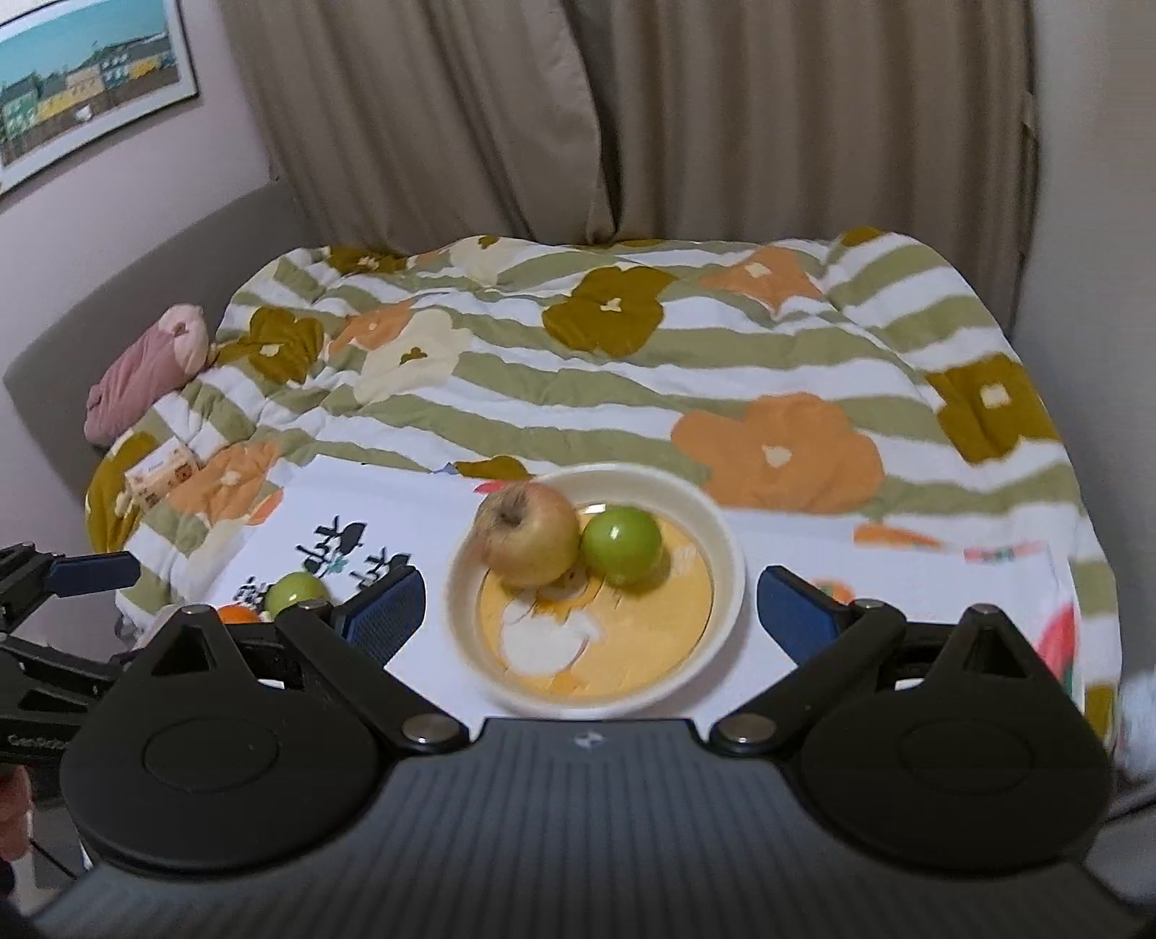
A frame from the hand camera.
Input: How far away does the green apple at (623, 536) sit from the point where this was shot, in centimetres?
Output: I'd say 33.9 cm.
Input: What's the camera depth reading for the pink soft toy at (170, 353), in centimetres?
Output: The depth is 92.5 cm.
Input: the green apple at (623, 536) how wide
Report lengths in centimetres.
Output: That'd be about 5.3 cm.
